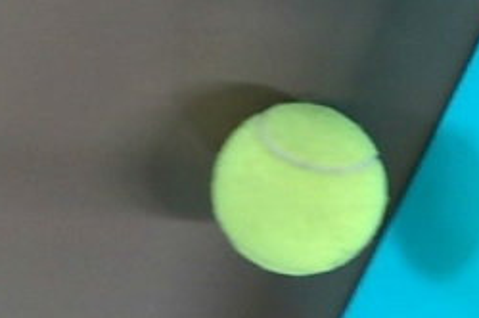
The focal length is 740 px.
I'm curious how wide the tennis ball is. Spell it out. seven centimetres
